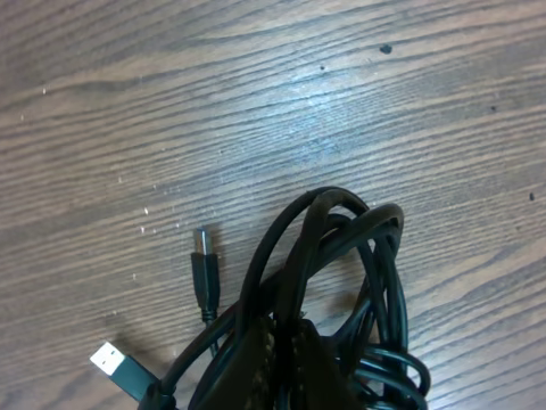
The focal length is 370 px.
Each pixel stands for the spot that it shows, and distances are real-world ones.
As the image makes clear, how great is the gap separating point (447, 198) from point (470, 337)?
8.2 centimetres

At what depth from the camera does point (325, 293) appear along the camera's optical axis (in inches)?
8.30

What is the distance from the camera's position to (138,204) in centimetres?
21.3

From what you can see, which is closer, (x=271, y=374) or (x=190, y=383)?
(x=271, y=374)

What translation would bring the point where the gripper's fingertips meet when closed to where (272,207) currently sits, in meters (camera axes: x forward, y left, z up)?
(0.115, 0.003, 0.032)

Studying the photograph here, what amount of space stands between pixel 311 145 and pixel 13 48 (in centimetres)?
17.6

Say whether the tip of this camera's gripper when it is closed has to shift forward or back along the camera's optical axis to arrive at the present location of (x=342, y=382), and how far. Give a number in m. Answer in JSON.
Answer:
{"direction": "back", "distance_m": 0.033}

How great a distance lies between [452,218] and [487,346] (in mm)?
78

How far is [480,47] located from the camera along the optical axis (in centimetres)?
20.0

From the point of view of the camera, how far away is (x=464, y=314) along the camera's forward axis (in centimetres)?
20.8

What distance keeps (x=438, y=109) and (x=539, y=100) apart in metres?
0.057

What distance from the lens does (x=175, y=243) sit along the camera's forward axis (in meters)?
0.213

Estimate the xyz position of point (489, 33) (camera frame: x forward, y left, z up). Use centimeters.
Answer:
(19.9, -12.1, 9.5)

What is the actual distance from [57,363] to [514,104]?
30.2cm

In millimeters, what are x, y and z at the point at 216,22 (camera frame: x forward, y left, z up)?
(206, 31, 101)

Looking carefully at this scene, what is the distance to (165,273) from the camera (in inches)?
8.45

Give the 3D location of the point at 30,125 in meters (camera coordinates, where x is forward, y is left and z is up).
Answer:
(0.214, 0.138, 0.045)

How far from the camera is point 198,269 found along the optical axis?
0.687 feet

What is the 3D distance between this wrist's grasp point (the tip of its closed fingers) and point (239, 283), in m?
0.120

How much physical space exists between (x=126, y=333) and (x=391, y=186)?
17.4 cm

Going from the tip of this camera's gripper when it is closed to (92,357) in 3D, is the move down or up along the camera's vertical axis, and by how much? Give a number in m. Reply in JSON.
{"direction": "down", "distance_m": 0.055}

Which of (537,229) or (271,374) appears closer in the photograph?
(271,374)

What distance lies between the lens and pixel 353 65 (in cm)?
20.4

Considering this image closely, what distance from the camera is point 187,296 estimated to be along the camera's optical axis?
0.215 m

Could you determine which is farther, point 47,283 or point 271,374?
point 47,283
